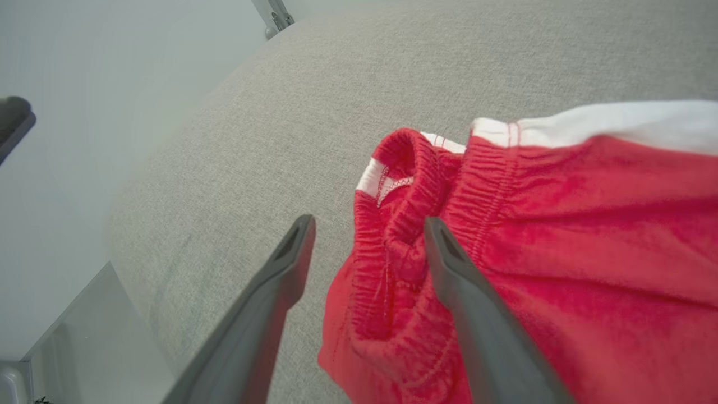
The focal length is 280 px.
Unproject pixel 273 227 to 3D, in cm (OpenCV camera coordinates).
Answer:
(-6.3, 2.1, 20.8)

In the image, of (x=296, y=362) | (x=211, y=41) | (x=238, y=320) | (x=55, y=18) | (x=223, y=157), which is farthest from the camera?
(x=211, y=41)

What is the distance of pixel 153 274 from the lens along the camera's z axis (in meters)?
0.238

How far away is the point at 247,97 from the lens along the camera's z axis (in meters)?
0.348

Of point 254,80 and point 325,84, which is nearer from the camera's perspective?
point 325,84

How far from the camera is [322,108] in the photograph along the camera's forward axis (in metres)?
0.270

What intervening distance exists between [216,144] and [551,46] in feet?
1.094

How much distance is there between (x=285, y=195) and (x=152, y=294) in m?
0.142

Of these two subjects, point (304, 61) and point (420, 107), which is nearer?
point (420, 107)

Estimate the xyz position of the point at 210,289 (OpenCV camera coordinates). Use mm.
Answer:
(-110, 68, 204)

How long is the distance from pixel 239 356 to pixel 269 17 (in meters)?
1.098

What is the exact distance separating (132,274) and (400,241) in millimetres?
266

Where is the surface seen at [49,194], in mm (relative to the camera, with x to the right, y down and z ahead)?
(-587, -9, 499)

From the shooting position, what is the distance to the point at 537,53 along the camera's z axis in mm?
217

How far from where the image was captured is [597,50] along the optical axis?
19.9 cm

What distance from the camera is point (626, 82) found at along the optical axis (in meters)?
0.173

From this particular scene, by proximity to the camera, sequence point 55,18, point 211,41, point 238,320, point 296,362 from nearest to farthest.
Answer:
point 238,320, point 296,362, point 55,18, point 211,41

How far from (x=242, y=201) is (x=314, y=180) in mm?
70

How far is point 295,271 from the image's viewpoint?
86 millimetres

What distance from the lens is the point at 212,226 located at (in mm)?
236

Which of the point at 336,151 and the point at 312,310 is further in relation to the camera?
the point at 336,151

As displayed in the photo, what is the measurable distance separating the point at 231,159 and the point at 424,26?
0.842ft

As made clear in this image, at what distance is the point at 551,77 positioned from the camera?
0.195 meters
